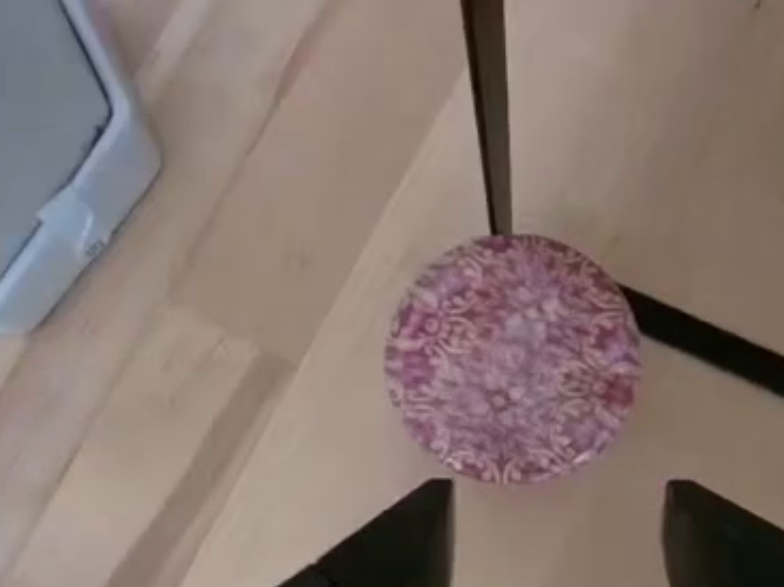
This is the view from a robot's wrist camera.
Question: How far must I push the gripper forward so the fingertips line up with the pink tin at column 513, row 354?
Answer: About 6.6 centimeters along the axis.

